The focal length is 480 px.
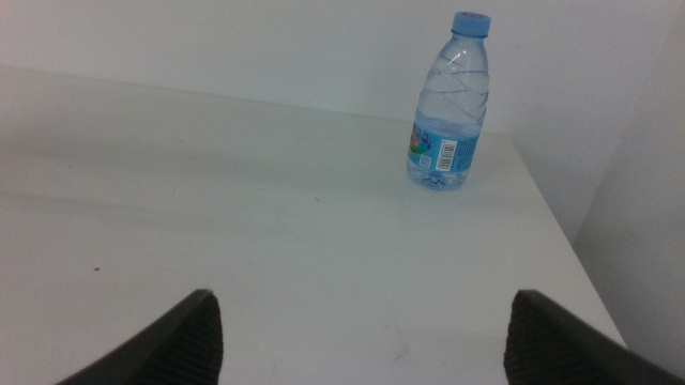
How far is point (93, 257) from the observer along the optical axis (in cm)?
34.8

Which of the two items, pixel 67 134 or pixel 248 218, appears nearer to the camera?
pixel 248 218

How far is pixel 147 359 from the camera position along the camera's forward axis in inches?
3.22

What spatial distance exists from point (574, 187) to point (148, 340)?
69.1 centimetres

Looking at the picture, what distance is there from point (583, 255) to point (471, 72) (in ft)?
1.305

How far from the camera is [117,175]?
439 mm

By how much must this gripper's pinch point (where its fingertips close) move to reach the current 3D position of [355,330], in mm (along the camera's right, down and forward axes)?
(2, 60, 199)

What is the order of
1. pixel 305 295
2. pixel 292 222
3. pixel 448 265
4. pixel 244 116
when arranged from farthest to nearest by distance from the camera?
pixel 244 116, pixel 292 222, pixel 448 265, pixel 305 295

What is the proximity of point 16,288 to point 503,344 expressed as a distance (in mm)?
320

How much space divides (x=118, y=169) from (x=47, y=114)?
5.71 inches

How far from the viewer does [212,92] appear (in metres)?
0.630

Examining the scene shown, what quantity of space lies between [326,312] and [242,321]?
56mm

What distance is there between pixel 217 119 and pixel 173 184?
152mm

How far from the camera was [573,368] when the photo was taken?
8.9 cm

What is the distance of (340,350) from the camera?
0.302 m

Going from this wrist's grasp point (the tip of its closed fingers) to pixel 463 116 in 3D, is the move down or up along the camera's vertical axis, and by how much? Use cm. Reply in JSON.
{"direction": "up", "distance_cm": 10.1}

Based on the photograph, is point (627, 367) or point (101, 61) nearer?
point (627, 367)

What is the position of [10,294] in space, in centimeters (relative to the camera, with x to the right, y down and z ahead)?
(-21.2, 6.6, 31.0)

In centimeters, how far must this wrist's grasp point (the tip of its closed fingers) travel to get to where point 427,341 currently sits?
21.4

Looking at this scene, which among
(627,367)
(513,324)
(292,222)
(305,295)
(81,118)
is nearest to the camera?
(627,367)

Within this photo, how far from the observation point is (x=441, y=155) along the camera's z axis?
46.5cm

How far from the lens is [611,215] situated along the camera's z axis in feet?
2.093

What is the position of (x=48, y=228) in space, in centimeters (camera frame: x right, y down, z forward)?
(-22.2, 2.8, 36.7)

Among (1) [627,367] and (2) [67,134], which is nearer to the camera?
(1) [627,367]

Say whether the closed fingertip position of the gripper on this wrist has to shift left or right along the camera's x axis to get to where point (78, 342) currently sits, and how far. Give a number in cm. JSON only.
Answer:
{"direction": "left", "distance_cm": 16.2}

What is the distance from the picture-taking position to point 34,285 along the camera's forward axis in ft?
1.048

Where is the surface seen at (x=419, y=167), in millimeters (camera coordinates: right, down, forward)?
(77, -24, 485)
